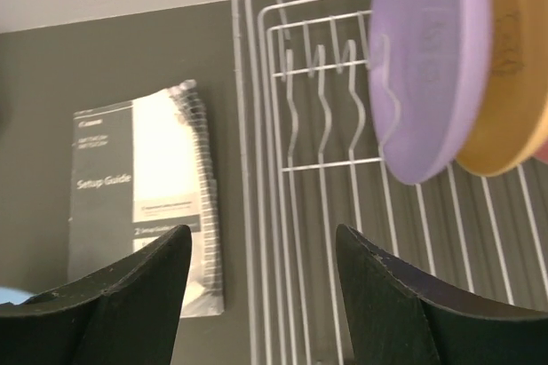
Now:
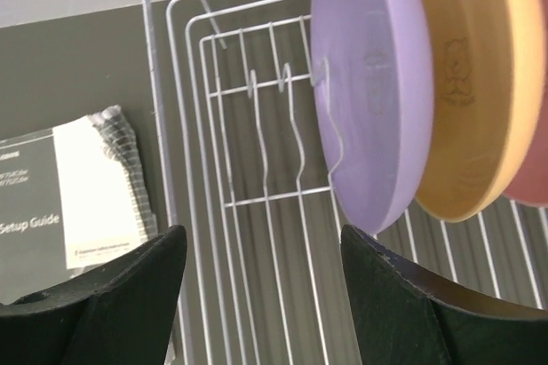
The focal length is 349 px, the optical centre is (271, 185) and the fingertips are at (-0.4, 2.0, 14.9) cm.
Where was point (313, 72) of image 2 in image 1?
[370, 56]
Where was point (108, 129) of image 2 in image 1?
[184, 99]
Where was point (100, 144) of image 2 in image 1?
[175, 111]
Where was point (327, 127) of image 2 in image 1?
[380, 104]
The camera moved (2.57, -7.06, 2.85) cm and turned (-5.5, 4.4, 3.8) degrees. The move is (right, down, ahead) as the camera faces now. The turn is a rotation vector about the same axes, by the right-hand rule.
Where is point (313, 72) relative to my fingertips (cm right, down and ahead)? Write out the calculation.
In image 1: (370, 56)
Lens distortion: small
With the camera's turn undone = (370, 56) rotated by (5.5, -4.4, -3.8) degrees = (335, 14)
Parallax in y = 14 - 72 = -58 px
Pixels from centre = 14 - 185 = -171 px
Depth = (focal length * move down - pixels from centre * move ahead) / parallax = (349 * (-7.06) - (-171) * 2.85) / (-58) = (-2463.94 - (-487.35)) / (-58) = -1976.59 / (-58) = 34.1 cm
Right of the camera = (x - centre x) * depth / focal length = (313 - 271) * 34.1 / 349 = 4.1 cm
Down from the camera = (y - centre y) * depth / focal length = (72 - 185) * 34.1 / 349 = -11.0 cm
Offset = (right, down, depth) - fingertips = (4.1, -11.0, 34.1) - (-0.4, 2.0, 14.9) = (4.5, -13.0, 19.2) cm
Between the fingers? no
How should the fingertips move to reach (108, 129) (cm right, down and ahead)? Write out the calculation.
In image 1: (184, 99)
Lens distortion: small
With the camera's turn undone = (184, 99) rotated by (5.5, -4.4, -3.8) degrees = (145, 67)
Parallax in y = 67 - 129 = -62 px
Pixels from centre = 67 - 185 = -118 px
Depth = (focal length * move down - pixels from centre * move ahead) / parallax = (349 * (-7.06) - (-118) * 2.85) / (-62) = (-2463.94 - (-336.3)) / (-62) = -2127.64 / (-62) = 34.3 cm
Right of the camera = (x - centre x) * depth / focal length = (108 - 271) * 34.3 / 349 = -16.0 cm
Down from the camera = (y - centre y) * depth / focal length = (129 - 185) * 34.3 / 349 = -5.5 cm
Offset = (right, down, depth) - fingertips = (-16.0, -5.5, 34.3) - (-0.4, 2.0, 14.9) = (-15.6, -7.5, 19.4) cm
Between the fingers? no
